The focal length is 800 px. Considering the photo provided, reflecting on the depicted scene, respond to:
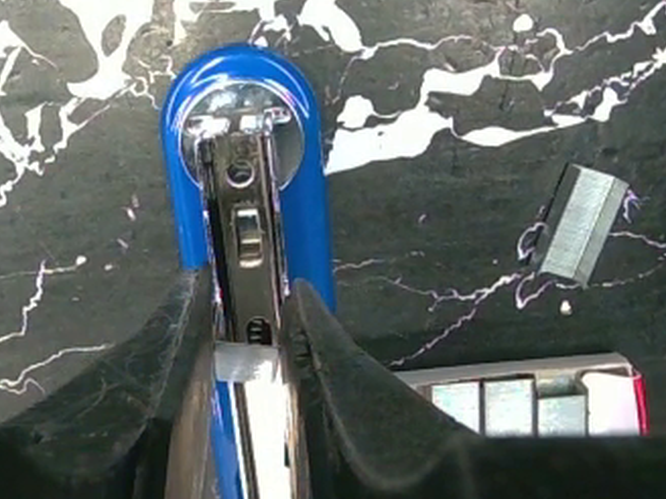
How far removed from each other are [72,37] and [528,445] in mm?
168

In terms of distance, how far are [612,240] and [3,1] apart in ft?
0.517

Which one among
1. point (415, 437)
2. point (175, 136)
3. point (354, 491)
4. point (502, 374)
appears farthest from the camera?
point (502, 374)

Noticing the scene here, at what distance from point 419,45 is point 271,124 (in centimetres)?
4.0

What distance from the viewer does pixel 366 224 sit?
0.647ft

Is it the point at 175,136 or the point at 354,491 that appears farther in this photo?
the point at 175,136

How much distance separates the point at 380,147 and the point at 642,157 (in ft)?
0.208

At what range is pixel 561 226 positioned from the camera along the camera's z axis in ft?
0.647

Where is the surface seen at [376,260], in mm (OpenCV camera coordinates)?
(11, 3, 201)

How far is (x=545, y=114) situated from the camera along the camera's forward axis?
0.632 feet

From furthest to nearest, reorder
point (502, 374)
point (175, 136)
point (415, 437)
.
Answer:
point (502, 374) > point (175, 136) > point (415, 437)

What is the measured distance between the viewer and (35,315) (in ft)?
0.648

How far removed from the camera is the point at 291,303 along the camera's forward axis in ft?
0.424

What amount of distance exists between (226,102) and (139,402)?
0.338 ft

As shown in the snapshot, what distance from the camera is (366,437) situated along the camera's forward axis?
78 mm

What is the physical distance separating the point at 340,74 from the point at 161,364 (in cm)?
10.6

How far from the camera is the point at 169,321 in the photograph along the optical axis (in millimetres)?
116

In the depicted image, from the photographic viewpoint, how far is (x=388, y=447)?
0.247ft

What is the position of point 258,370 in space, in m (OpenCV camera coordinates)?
(-0.017, 0.027, 0.183)

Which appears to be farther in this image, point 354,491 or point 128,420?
point 128,420

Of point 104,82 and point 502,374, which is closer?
point 104,82

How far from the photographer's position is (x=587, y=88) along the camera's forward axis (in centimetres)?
19.2

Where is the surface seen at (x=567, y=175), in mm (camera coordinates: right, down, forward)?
(56, -18, 196)
